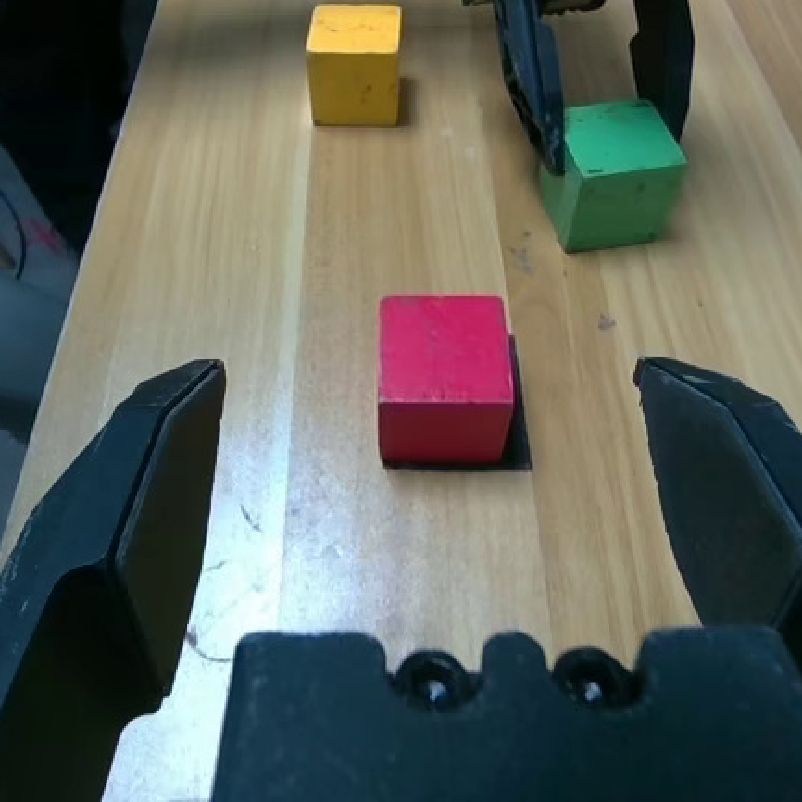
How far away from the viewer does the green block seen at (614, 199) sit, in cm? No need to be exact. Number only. 27
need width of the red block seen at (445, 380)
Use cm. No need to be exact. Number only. 4
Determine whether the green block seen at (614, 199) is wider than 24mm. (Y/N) Y
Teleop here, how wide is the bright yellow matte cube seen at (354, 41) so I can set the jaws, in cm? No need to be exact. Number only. 4
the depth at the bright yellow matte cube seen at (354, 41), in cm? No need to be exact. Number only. 31
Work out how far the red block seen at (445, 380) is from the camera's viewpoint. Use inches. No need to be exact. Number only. 8
